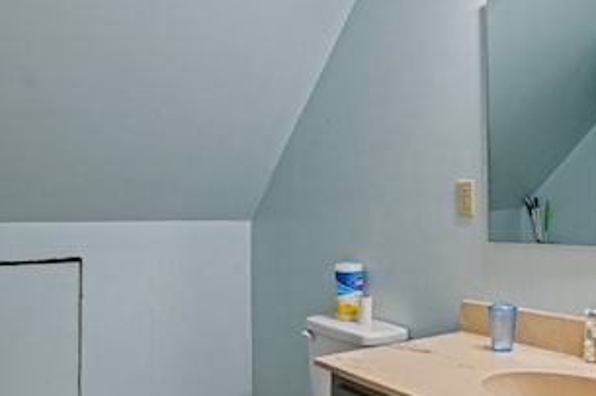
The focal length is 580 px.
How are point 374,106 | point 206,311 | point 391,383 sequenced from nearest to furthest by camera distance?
point 391,383
point 374,106
point 206,311

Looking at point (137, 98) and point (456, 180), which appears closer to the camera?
point (456, 180)

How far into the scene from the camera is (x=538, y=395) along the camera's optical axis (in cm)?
126

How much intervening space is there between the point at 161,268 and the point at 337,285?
3.60ft

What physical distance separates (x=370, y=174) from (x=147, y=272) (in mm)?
1329

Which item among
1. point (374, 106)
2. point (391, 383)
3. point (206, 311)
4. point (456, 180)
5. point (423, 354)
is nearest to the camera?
point (391, 383)

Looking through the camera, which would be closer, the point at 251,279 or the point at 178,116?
the point at 178,116

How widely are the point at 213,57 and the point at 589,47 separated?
143 cm

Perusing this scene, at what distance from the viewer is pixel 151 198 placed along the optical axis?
9.33ft

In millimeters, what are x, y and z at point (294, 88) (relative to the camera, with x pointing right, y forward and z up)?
(2, 2610, 480)

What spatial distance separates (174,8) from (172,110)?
46 centimetres

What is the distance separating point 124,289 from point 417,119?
170cm

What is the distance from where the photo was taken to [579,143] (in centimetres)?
142

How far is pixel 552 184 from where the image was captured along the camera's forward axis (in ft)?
4.90

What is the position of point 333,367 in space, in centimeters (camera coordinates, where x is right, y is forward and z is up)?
(9, 141, -42)

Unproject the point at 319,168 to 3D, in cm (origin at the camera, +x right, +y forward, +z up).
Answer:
(11, 258, 13)

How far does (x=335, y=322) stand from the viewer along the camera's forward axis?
7.09ft

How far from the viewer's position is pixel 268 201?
9.97ft

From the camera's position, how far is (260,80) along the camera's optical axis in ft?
8.27

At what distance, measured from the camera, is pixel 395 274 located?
2.08 m

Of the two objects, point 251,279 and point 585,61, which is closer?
point 585,61

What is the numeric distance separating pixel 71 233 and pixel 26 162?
45 cm

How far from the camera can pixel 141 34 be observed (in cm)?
221
